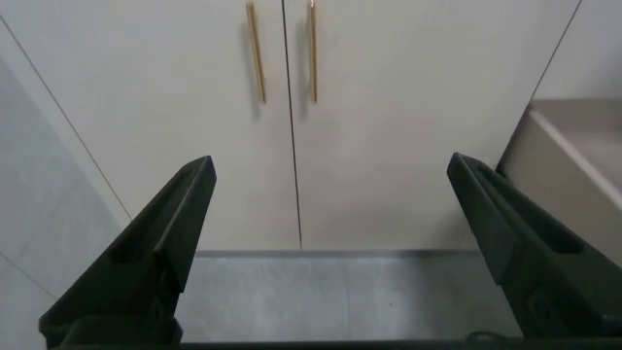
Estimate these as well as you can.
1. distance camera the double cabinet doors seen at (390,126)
22.6 inches.
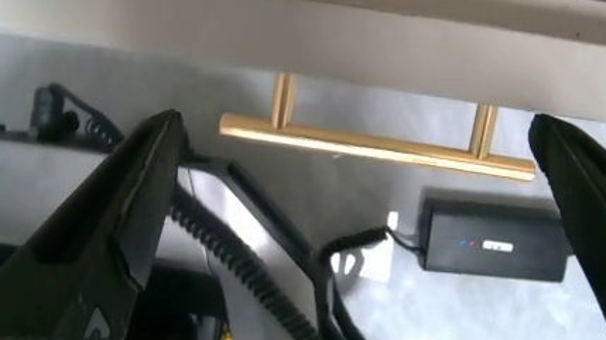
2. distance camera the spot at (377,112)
26.2 inches.
